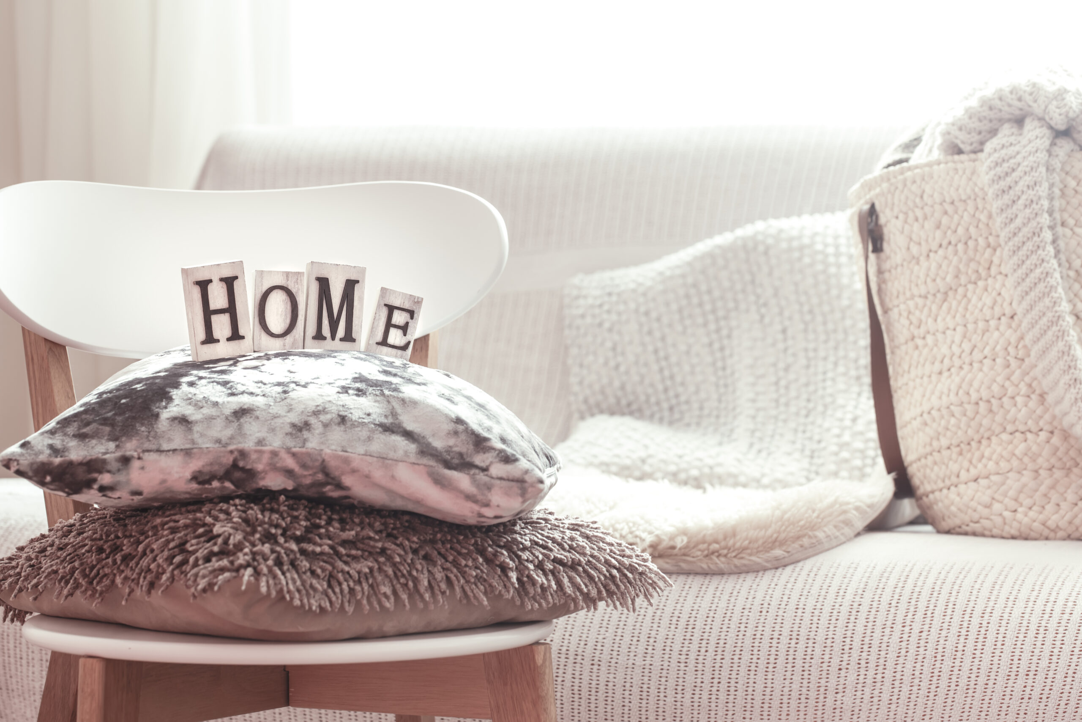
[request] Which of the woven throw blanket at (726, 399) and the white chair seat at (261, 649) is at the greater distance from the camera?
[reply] the woven throw blanket
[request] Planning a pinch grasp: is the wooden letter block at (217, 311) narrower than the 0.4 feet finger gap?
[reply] yes
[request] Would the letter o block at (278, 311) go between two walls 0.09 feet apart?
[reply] no
